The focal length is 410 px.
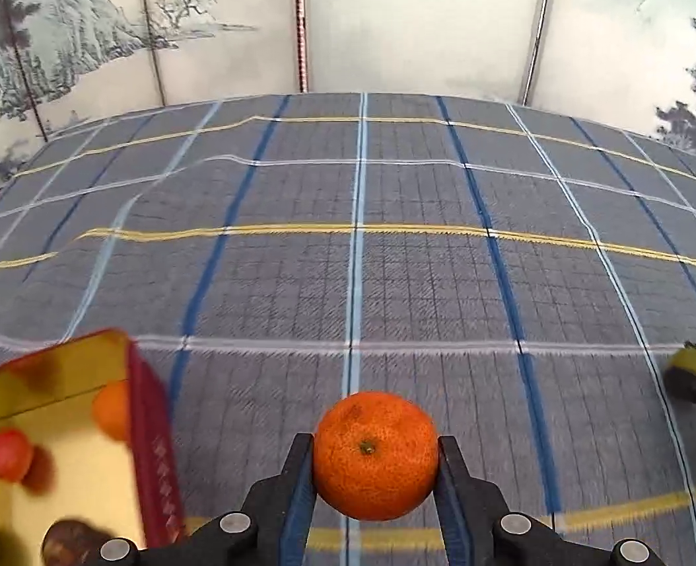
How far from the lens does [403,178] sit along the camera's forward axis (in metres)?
0.36

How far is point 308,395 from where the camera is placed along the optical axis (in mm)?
211

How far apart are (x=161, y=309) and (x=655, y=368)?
341 millimetres

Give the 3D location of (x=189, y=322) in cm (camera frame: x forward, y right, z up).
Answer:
(24.7, -10.3, -2.3)

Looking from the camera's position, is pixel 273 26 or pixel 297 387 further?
pixel 273 26

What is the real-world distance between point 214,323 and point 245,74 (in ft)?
2.71

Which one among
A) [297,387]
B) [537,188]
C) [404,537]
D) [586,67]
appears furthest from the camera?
[586,67]

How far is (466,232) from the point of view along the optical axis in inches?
12.03

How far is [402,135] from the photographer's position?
42.7 centimetres

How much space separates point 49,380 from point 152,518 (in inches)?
4.88

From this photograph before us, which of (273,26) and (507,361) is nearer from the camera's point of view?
(507,361)

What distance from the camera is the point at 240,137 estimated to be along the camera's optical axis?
430 millimetres

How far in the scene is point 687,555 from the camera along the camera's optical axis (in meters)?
0.13

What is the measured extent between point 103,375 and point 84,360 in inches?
0.73

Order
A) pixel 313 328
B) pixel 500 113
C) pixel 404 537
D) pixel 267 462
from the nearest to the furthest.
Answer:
pixel 404 537 → pixel 267 462 → pixel 313 328 → pixel 500 113

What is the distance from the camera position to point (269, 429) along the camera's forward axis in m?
0.20

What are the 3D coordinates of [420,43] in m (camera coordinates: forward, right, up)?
(0.739, 0.142, 0.509)

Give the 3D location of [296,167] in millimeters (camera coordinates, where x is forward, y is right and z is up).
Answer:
(377, -50, 111)

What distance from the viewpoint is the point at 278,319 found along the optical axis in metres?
0.25

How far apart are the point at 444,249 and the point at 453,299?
49mm

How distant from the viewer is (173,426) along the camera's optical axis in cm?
19.8

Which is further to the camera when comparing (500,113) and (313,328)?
(500,113)

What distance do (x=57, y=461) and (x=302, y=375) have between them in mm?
162
